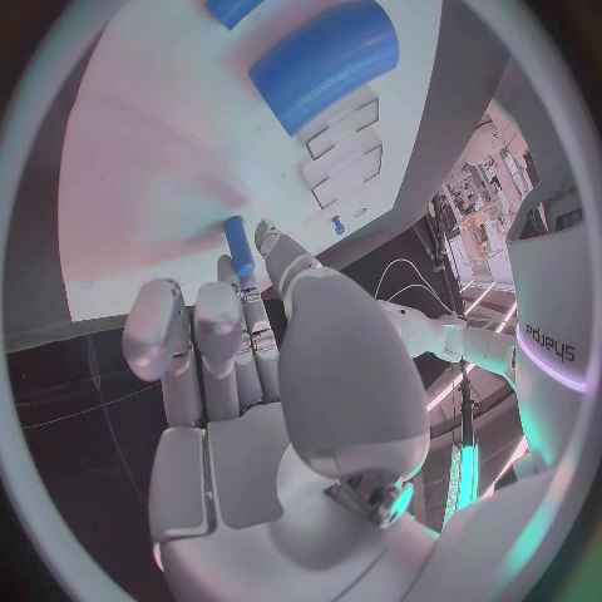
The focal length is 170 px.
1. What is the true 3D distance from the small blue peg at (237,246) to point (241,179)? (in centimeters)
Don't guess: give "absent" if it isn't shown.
4.2
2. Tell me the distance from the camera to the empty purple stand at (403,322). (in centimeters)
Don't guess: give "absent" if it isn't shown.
absent
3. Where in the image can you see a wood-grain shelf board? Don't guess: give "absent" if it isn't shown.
absent
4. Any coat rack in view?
nope
